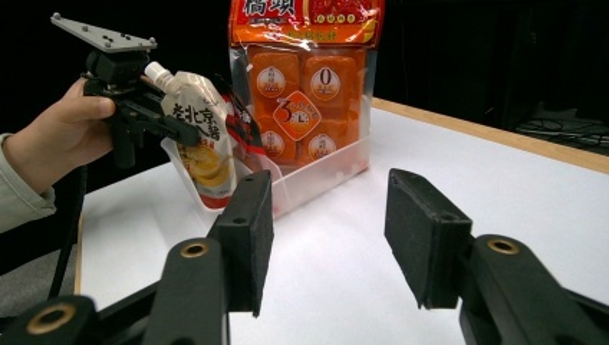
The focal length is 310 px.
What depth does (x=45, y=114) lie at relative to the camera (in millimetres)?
328

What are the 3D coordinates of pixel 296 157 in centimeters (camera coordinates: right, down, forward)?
(-0.9, -2.1, 40.9)

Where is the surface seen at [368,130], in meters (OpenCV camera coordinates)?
(0.082, -0.055, 0.393)

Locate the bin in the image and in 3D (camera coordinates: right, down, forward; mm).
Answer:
(316, 173), at (15, 0, 355)

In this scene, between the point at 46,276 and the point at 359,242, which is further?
the point at 46,276

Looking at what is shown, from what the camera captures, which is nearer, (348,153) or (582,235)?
(582,235)

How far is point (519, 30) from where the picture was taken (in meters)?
1.271

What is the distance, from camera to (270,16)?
0.368 meters

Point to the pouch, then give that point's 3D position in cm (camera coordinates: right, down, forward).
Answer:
(200, 122), at (-10.4, -5.1, 31.3)

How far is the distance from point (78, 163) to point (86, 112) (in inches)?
3.53

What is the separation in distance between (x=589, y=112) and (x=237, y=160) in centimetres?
211.5

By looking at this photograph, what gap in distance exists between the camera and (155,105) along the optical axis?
1.178ft

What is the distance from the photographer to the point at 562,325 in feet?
0.153

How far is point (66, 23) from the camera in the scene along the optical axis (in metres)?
0.305

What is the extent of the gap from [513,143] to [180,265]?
0.488 meters

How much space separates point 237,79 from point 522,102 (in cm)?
170.6

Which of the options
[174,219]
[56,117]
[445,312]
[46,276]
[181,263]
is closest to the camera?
[181,263]

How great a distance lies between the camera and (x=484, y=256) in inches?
2.48

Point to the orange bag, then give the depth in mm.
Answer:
[302,71], 372 mm

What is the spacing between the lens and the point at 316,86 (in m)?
0.374
